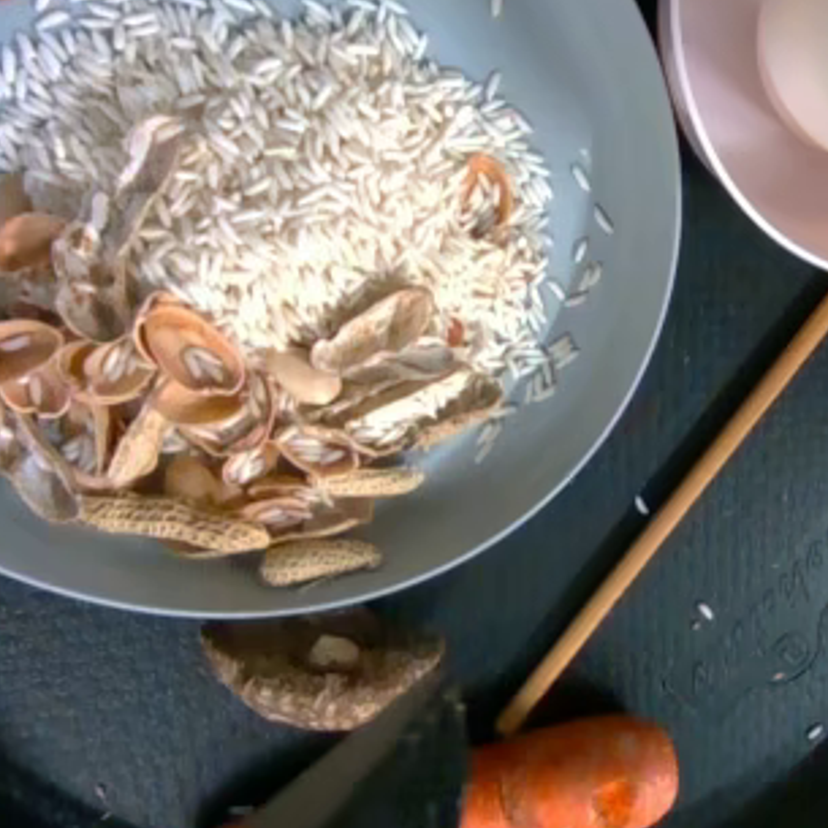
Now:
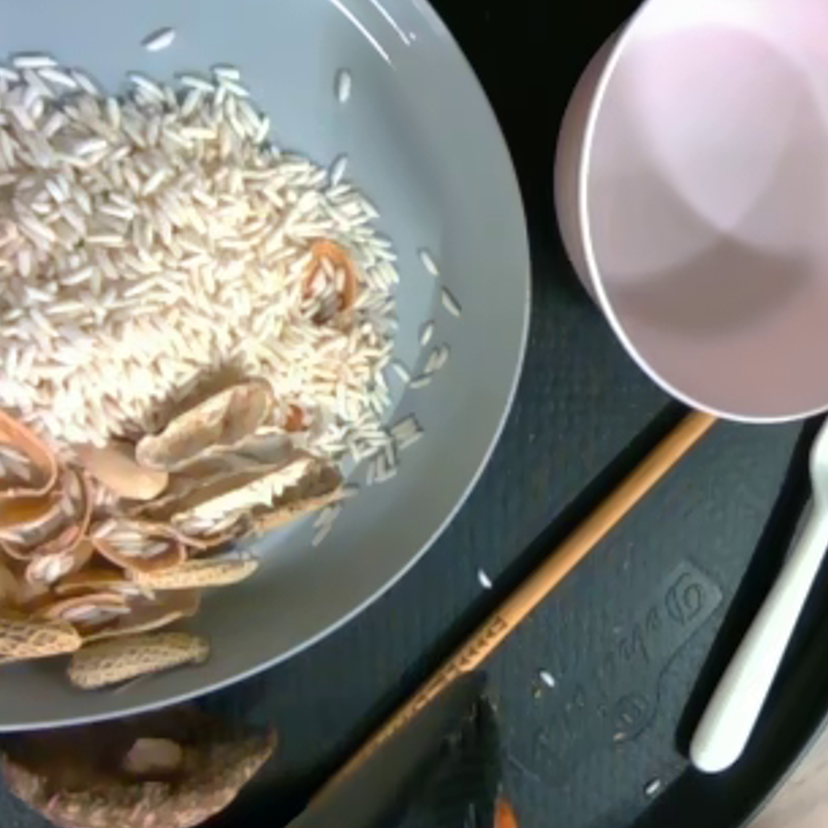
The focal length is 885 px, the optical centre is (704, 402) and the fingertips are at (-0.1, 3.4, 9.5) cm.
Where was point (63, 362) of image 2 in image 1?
[247, 268]
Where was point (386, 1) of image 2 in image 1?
out of view
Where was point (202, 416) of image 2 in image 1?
[370, 324]
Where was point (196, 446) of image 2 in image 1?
[366, 353]
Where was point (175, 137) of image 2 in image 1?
[341, 54]
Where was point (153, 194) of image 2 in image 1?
[322, 108]
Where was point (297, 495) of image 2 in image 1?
[459, 408]
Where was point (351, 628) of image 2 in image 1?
[510, 545]
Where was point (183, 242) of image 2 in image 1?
[349, 154]
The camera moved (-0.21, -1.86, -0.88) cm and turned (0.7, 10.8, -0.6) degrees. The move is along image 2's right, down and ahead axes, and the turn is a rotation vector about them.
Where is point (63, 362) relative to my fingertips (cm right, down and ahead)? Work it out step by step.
Match in image 1: (247, 268)
Lens distortion: small
Without the rotation = (247, 268) rotated by (-0.7, -10.8, 0.6) degrees = (13, 256)
Disparity in y = 256 - 362 = -106 px
Pixels from centre = 256 - 402 = -146 px
Depth = (focal length · move down - pixels from centre · move ahead) / disparity = (885 · (-1.86) - (-146) · (-0.88)) / (-106) = (-1646.1 - 128.48) / (-106) = -1774.58 / (-106) = 16.7 cm
Right of the camera = (x - centre x) · depth / focal length = (63 - 704) · 16.7 / 885 = -12.1 cm
Down from the camera = (y - centre y) · depth / focal length = (362 - 402) · 16.7 / 885 = -0.8 cm
Offset = (right, down, depth) - fingertips = (-12.1, -0.8, 16.7) - (-0.1, 3.4, 9.5) = (-12.0, -4.2, 7.2) cm
If I closed now, would that point be between the fingertips? no
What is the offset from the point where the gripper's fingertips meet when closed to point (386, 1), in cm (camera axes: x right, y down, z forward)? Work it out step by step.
Match in image 1: out of view, so can't triangulate
Depth by eye ≈ 19.1 cm
Right of the camera ≈ -6.9 cm
Down from the camera ≈ -8.8 cm
Offset = (right, down, depth) - fingertips = (-6.9, -8.8, 19.1) - (-0.1, 3.4, 9.5) = (-6.8, -12.2, 9.6) cm
If I closed now, would that point be between the fingertips? no
